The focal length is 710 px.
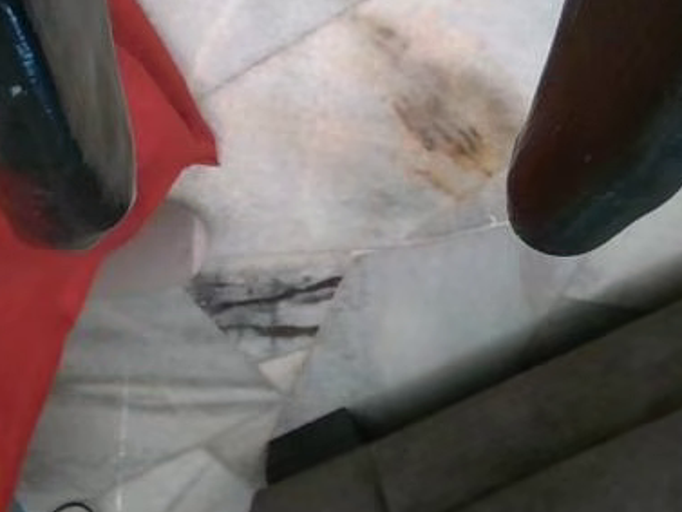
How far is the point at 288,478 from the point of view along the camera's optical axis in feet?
3.050

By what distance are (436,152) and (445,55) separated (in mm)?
109

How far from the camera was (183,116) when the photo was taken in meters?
0.634

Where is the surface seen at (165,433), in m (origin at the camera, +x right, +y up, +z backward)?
(-0.236, -0.239, -0.949)

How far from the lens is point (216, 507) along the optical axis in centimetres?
107.0

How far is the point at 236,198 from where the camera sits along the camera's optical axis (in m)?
0.749

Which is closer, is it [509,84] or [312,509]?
[509,84]

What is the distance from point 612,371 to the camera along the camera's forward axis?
2.765ft

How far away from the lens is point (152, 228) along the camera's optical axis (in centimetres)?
73.3

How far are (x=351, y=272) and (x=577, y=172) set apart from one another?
2.481ft

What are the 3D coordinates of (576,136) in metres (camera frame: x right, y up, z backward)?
(0.028, 0.014, -0.087)

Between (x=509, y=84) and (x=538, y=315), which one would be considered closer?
(x=509, y=84)

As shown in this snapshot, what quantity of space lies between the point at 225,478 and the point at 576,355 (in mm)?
512

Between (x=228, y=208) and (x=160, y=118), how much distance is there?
7.10 inches

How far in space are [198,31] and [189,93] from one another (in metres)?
0.058

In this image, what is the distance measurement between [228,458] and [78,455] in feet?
0.677

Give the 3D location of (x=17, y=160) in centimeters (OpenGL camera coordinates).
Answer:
(-3.2, 0.9, -6.6)

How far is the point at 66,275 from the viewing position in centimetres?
48.3

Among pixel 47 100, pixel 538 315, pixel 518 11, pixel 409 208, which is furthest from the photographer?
pixel 538 315

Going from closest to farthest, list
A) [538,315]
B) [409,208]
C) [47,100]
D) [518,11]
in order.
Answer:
[47,100]
[518,11]
[409,208]
[538,315]

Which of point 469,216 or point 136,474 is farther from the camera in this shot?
point 136,474

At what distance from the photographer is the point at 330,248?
2.677 ft

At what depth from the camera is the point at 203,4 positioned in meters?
0.621
